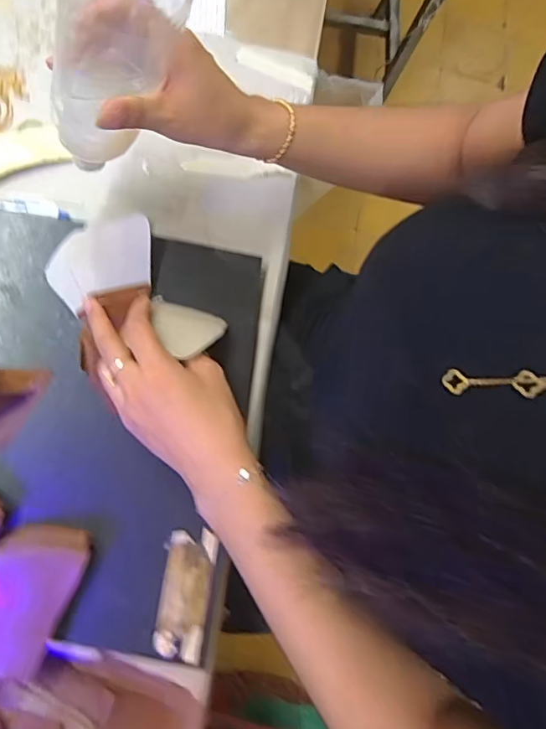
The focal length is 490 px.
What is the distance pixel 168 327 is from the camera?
360 mm

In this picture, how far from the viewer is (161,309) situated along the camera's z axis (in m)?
0.376

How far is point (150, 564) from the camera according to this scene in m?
0.375

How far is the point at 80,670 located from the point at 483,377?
0.335 metres

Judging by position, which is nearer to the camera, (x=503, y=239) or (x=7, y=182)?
(x=503, y=239)

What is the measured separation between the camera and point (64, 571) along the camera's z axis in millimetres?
332

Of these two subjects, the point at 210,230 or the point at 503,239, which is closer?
the point at 503,239

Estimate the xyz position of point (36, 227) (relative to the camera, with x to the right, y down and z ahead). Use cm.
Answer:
(-20.1, -11.7, 36.6)

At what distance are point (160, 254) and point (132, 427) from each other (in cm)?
15.0

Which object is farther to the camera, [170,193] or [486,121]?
[170,193]

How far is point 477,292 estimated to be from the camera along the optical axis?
0.795 feet

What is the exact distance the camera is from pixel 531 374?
0.746 feet

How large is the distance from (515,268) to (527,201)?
0.029m

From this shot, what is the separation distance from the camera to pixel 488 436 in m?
0.228

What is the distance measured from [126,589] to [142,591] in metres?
0.011

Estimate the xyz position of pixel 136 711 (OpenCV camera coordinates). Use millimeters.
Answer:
(-103, 229, 374)

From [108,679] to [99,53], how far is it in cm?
42.7

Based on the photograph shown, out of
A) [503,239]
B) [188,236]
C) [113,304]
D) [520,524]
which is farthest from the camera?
[188,236]

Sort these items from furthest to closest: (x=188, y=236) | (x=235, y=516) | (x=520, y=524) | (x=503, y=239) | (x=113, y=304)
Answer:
(x=188, y=236), (x=113, y=304), (x=235, y=516), (x=503, y=239), (x=520, y=524)

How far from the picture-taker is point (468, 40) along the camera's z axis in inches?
60.82

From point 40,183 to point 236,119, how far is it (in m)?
0.200

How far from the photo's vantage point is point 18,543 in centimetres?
33.4

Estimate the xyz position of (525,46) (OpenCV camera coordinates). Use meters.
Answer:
(0.780, -1.042, 1.619)
